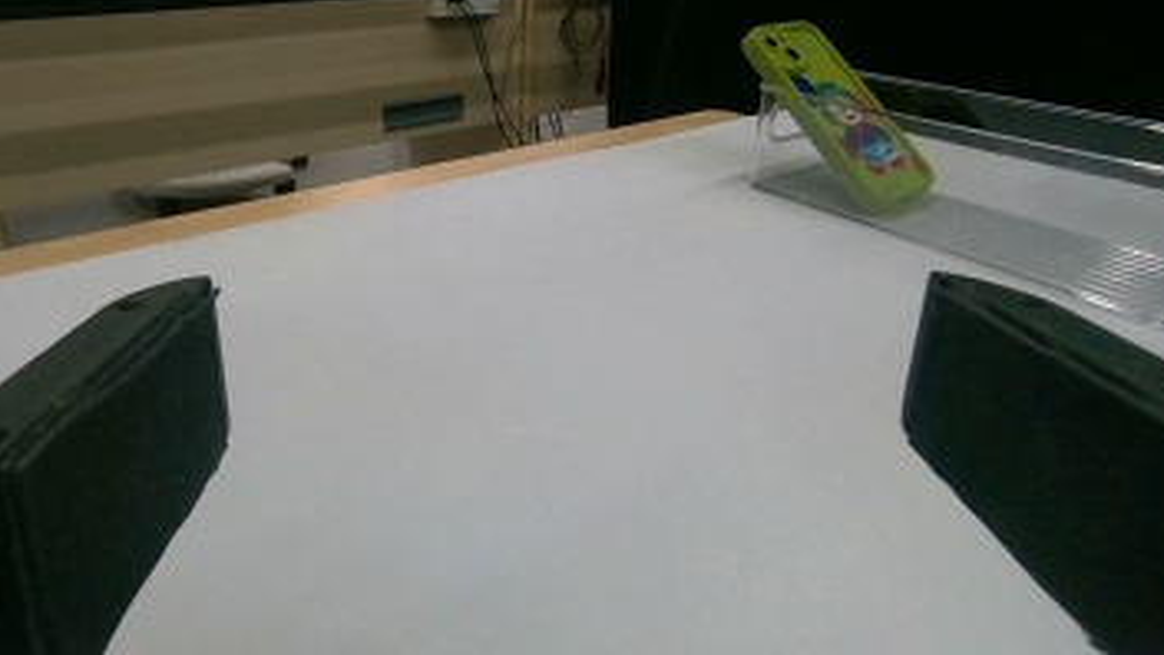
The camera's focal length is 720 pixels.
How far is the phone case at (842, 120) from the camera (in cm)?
50.1
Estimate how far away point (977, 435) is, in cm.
7.9
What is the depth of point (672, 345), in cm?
32.6
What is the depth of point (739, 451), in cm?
25.9
